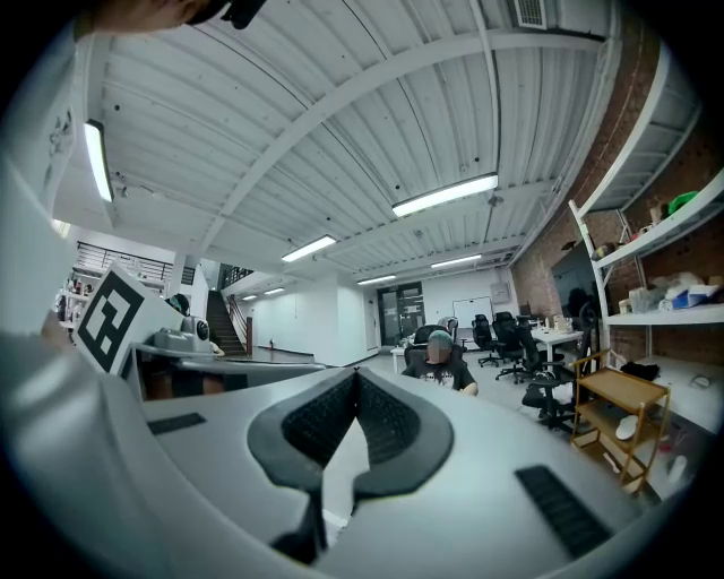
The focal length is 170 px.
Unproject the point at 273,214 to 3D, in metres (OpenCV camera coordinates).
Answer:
(-1.324, -1.090, 2.283)

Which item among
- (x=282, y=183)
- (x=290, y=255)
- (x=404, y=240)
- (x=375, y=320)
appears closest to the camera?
(x=282, y=183)

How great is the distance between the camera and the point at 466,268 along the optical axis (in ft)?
14.506

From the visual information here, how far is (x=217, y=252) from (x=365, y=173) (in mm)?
3367

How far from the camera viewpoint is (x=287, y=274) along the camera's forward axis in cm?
440.0

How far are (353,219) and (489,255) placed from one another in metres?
3.746

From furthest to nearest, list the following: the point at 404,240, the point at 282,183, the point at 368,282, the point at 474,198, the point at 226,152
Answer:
the point at 368,282
the point at 404,240
the point at 474,198
the point at 282,183
the point at 226,152

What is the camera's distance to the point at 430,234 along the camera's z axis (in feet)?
10.502

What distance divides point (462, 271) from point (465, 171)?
3.469m

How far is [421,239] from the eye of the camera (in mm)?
3361

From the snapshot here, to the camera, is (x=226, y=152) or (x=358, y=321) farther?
(x=358, y=321)

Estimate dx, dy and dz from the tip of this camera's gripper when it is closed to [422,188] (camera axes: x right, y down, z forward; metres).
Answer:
(0.806, -1.336, 1.860)

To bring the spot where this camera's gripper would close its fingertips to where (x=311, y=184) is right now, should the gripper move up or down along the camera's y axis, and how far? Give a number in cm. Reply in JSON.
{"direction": "up", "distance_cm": 129.1}

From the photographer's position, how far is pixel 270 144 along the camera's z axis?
121.4 centimetres

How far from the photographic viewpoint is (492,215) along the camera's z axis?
8.090 ft

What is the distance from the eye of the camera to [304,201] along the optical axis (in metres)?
2.124

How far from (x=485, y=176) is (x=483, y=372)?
341.4 centimetres

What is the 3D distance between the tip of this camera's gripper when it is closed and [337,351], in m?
4.664

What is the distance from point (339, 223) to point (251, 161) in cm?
158.2

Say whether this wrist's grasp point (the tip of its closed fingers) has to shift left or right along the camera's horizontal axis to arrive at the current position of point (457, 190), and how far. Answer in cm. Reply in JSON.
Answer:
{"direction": "right", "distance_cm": 100.4}

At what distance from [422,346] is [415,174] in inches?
75.22

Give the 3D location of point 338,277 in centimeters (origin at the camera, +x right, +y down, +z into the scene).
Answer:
(-64.5, -25.8, 485.6)

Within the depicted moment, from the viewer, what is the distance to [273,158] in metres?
1.226

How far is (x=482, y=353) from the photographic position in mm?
4012

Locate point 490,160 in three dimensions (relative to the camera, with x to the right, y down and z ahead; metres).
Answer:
(1.479, -1.452, 1.392)

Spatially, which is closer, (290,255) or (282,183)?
(282,183)

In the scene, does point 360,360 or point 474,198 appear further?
point 360,360
